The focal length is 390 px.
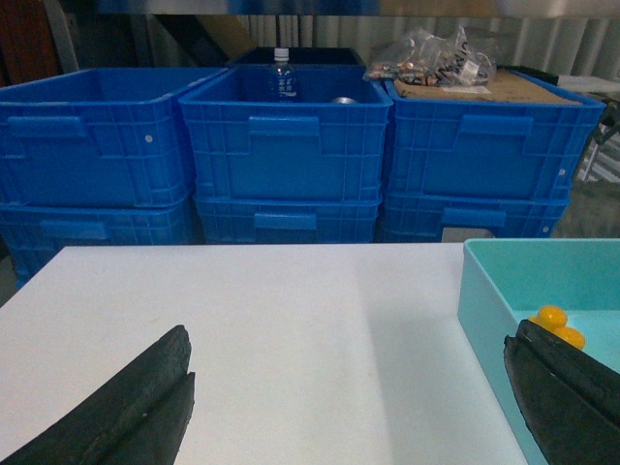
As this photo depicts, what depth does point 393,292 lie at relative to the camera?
52.0 centimetres

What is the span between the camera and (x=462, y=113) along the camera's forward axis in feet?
1.96

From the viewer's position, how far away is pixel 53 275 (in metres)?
0.55

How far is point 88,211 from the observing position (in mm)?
606

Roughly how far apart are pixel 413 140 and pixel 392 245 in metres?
0.17

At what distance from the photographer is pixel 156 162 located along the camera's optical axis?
1.873ft

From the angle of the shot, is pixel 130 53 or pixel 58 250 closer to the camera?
pixel 58 250

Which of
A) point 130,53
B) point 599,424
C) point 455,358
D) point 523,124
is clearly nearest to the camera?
point 599,424

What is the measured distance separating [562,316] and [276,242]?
1.429 feet

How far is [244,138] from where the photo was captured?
589 millimetres

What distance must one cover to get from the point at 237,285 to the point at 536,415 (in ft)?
1.54

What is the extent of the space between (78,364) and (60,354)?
0.03 meters

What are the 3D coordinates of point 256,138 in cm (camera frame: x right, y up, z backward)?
(-9.3, 15.7, -58.8)

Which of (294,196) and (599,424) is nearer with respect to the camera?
(599,424)

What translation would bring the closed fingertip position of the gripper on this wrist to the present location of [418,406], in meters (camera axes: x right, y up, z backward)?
(0.086, -0.132, -0.268)

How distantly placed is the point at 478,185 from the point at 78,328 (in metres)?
0.62

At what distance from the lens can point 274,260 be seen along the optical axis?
1.915 feet

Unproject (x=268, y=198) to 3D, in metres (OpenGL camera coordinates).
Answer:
(-0.081, 0.073, -0.643)

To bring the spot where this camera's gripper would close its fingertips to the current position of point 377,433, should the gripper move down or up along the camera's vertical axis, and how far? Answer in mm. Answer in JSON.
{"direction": "down", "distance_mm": 147}

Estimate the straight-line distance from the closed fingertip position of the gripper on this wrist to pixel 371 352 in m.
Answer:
0.34

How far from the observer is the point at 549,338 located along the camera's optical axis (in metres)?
0.09

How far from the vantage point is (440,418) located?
0.36 m

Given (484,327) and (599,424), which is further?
(484,327)

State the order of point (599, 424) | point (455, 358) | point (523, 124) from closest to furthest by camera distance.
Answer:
point (599, 424) < point (455, 358) < point (523, 124)

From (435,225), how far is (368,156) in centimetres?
19.0

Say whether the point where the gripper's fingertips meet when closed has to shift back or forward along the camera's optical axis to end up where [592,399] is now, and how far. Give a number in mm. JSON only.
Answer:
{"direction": "back", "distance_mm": 26}

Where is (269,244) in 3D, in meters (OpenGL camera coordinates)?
(-0.085, -0.004, -0.682)
